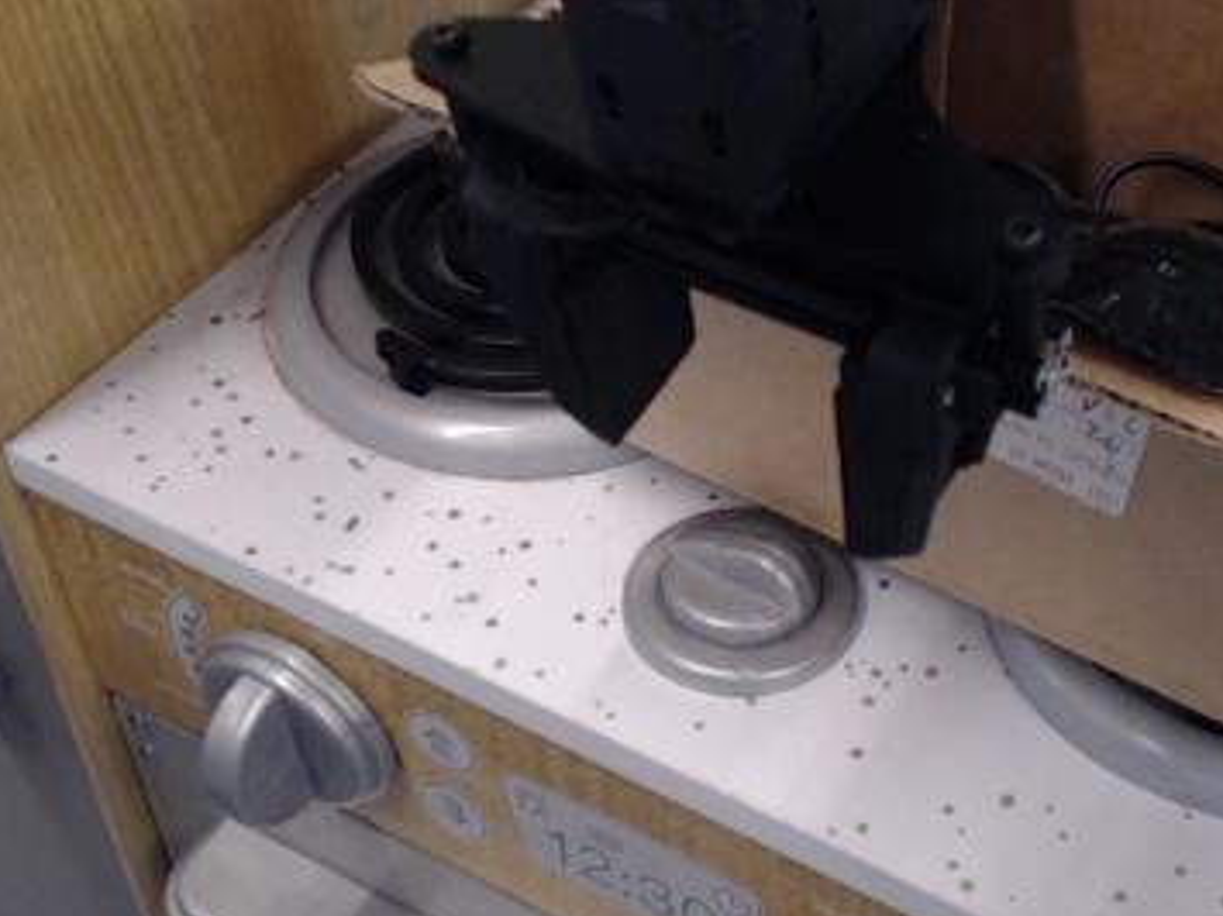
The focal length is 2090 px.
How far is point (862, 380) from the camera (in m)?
0.279
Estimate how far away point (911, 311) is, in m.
0.276
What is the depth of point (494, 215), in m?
0.298
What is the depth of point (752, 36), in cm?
24.7
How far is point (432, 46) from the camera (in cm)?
29.7
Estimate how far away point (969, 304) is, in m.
0.275
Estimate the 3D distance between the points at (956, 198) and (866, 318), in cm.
2.2
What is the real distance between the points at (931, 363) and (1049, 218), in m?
0.024
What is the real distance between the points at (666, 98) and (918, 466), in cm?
6.2
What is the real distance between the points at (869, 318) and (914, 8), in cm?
4.3
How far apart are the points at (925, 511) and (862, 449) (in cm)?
1.5
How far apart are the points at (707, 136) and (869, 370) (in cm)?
3.8
